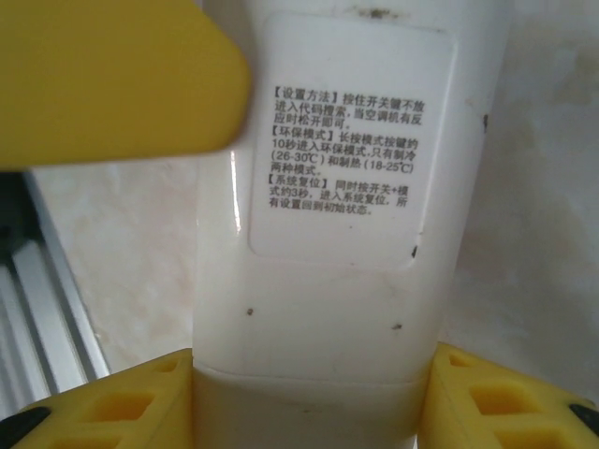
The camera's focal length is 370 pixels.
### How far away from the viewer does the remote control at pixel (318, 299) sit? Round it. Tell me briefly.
Somewhere near 0.07 meters.

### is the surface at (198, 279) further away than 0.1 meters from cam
no

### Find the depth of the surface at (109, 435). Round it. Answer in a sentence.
That's 0.06 meters.

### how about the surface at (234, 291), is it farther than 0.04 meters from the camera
yes

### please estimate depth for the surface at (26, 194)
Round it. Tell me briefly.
0.24 meters.

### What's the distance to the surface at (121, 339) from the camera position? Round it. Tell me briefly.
0.21 meters or so.

